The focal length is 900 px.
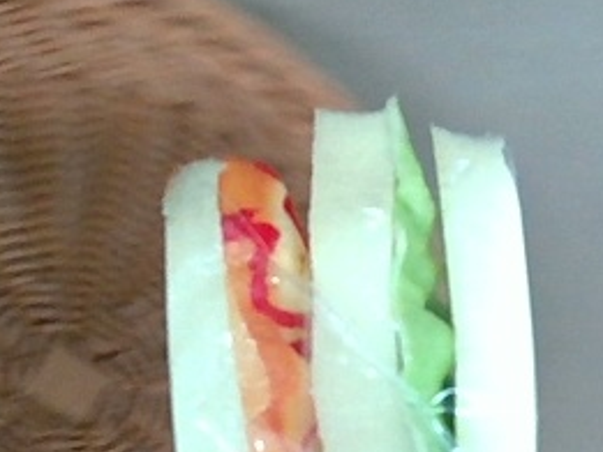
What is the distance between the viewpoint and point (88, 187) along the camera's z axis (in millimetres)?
335

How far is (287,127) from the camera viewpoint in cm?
28.9

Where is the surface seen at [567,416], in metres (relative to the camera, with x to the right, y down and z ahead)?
(0.107, 0.076, 0.345)

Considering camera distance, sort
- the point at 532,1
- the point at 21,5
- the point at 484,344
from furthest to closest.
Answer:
the point at 532,1 > the point at 21,5 > the point at 484,344

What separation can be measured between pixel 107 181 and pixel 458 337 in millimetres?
244

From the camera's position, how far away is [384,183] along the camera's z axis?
4.59 inches

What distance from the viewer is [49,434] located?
1.167ft

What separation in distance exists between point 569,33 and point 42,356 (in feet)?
0.737

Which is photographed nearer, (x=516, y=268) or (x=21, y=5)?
(x=516, y=268)

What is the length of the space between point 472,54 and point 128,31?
0.116 m

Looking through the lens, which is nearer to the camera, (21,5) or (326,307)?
(326,307)

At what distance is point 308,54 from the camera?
33.2cm

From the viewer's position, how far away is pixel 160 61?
0.301 metres

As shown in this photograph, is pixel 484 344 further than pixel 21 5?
No

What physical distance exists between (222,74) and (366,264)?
185 mm

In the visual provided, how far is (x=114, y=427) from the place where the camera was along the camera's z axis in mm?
352

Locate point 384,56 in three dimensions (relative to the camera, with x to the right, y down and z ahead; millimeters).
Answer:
(31, -59, 330)

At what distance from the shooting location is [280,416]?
0.107 meters

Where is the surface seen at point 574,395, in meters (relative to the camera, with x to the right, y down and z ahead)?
(0.109, 0.067, 0.343)

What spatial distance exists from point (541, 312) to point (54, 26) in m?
0.192

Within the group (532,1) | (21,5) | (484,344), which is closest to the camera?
(484,344)

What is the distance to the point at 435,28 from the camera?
0.326 metres

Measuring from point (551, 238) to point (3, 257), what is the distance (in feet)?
0.649
